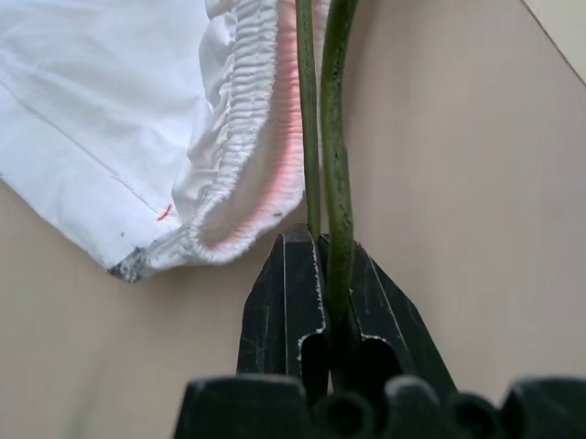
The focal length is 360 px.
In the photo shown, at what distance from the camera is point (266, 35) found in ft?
0.37

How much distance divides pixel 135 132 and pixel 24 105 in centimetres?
6.3

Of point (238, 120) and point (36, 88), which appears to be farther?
point (36, 88)

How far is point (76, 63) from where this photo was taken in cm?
20.1

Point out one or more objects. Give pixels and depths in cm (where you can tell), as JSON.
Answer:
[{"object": "wire", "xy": [331, 138]}, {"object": "shorts", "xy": [138, 119], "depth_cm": 19.1}]

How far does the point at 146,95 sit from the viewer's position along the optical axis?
0.20 meters

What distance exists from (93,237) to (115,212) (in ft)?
0.05

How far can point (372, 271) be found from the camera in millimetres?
70

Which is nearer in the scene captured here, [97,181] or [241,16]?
[241,16]

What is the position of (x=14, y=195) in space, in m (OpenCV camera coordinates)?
(-0.136, -0.011, 0.177)

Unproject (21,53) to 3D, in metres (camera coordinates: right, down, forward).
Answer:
(-0.150, -0.091, 0.201)

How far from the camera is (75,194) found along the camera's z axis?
0.571ft

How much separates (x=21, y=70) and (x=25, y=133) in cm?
4.0

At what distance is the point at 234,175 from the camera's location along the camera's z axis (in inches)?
4.27

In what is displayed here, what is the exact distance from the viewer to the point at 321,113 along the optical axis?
62 millimetres

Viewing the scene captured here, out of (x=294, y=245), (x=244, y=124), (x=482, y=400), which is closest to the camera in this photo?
(x=482, y=400)

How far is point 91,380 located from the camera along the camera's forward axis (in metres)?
0.16
